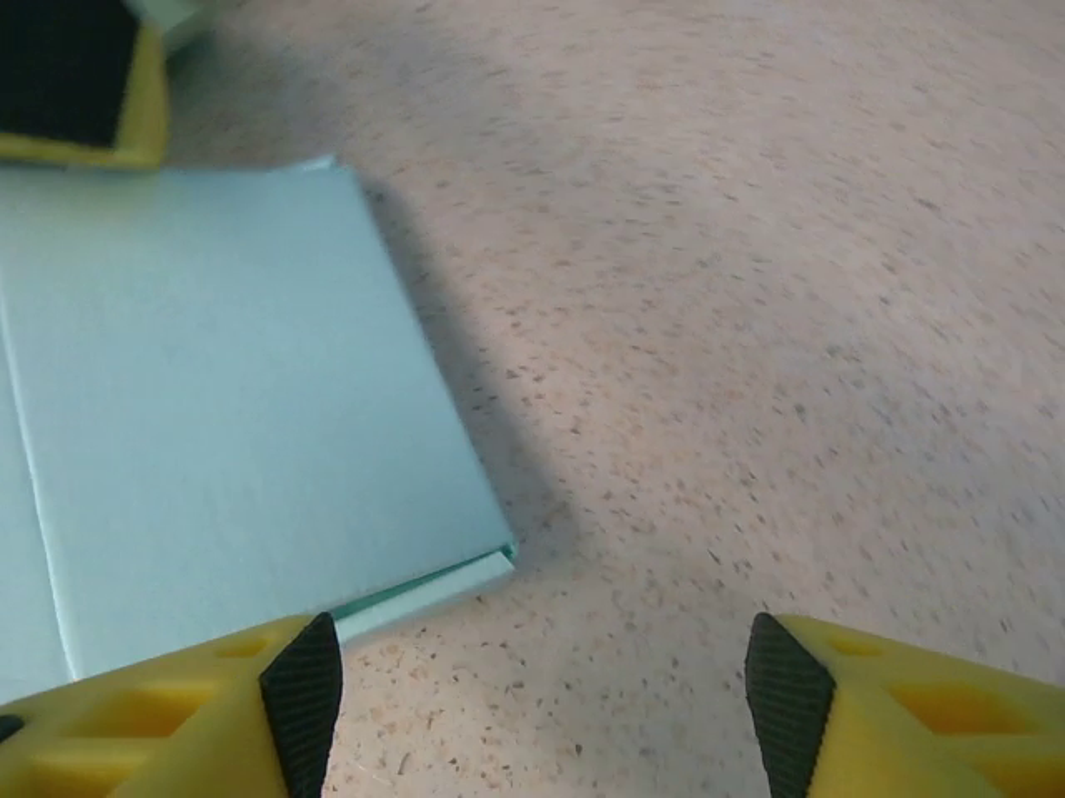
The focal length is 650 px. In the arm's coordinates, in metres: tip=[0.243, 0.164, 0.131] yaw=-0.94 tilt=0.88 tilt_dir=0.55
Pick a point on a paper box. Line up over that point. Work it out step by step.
Paper box: pixel (200, 416)
Going straight down, the gripper lands at: (509, 673)
Gap right in the image ≈ -0.086 m
Gap up in the image ≈ 0.063 m
Image right, in the arm's axes = (cos(yaw), sin(yaw)) = (cos(-0.94), sin(-0.94)) = (0.590, -0.808)
Image up, in the arm's axes = (-sin(yaw), cos(yaw)) = (0.808, 0.590)
Move = gap right × image right + gap up × image up = -0.086 × (0.590, -0.808) + 0.063 × (0.808, 0.590) = (0.000, 0.107) m
Target = tip + move = (0.243, 0.164) + (0.000, 0.107) = (0.243, 0.271) m
Length of the move = √(0.000² + 0.107²) = 0.107 m
Lined up before moving (within 0.02 m)? 0.107 ≥ 0.02, so no
